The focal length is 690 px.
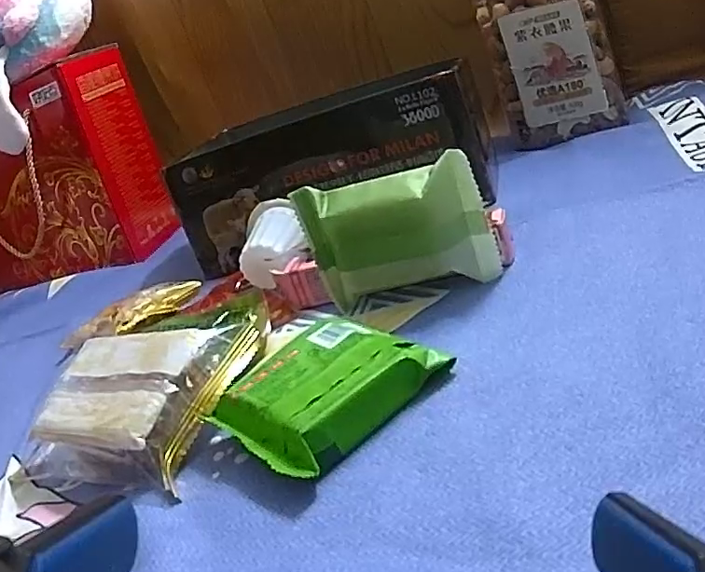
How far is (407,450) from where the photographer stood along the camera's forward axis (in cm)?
23.0

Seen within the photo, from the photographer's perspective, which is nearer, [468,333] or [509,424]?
[509,424]

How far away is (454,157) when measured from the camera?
0.979ft

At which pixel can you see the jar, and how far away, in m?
[554, 45], 0.469 m

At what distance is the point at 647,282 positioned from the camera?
0.862ft

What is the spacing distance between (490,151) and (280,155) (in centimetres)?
13.3

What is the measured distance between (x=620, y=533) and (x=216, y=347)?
0.218 metres

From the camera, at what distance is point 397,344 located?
0.263 meters

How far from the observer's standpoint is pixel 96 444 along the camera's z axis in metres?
0.265

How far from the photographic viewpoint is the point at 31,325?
1.714 feet

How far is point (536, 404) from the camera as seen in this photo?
226mm

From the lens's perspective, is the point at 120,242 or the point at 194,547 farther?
the point at 120,242

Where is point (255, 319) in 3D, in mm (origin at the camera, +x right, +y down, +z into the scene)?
(-48, 16, 344)

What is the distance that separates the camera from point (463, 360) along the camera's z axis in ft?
0.876

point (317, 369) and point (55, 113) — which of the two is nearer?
point (317, 369)

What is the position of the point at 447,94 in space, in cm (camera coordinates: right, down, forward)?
(5.4, -11.0, 38.5)

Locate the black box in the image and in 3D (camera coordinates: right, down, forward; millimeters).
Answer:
(344,156), at (-5, -77, 411)

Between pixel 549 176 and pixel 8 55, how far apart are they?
0.446 m

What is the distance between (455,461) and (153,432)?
0.119 m
